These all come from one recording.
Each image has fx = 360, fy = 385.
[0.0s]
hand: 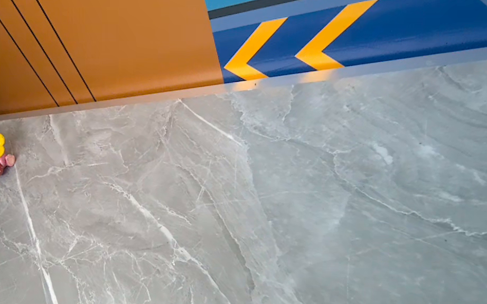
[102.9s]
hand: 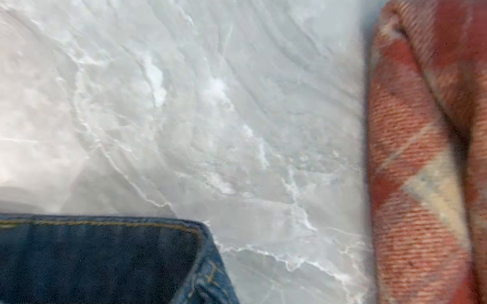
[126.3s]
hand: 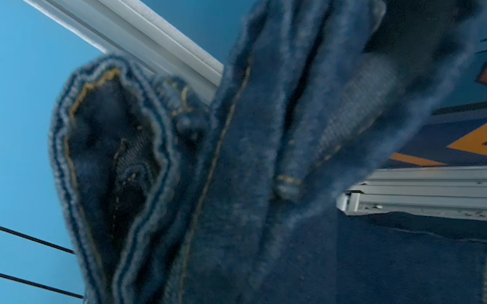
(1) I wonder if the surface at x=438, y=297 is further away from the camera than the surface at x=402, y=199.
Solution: Nope
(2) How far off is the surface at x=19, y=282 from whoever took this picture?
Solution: 26.2 cm
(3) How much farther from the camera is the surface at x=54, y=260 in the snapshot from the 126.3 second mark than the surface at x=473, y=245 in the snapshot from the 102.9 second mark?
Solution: 9.8 cm
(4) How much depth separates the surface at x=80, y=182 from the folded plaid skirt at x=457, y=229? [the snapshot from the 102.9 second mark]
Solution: 3.3 cm
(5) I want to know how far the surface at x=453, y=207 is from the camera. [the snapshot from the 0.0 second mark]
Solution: 32.2 cm
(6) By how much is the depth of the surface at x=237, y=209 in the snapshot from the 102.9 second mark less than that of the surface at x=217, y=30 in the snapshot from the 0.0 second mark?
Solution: 25.4 cm
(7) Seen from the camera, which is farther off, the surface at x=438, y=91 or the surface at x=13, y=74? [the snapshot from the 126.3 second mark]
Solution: The surface at x=13, y=74
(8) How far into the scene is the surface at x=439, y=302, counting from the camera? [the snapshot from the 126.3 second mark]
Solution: 28.3 cm
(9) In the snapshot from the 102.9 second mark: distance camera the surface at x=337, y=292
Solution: 19.3 cm
